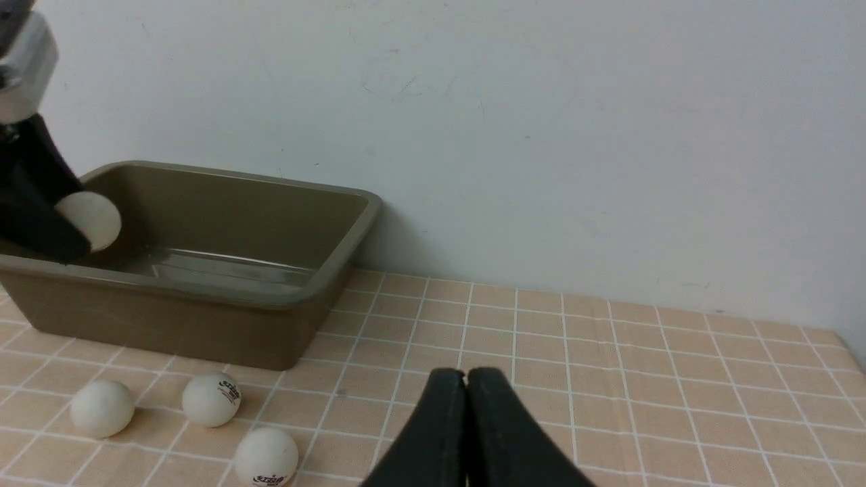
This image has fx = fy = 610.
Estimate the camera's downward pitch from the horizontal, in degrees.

27 deg.

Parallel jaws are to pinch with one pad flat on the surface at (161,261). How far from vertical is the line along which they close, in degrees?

2 deg.

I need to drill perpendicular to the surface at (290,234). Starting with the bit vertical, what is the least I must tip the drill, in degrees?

87 deg.

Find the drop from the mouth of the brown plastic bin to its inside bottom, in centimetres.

9.1 cm.

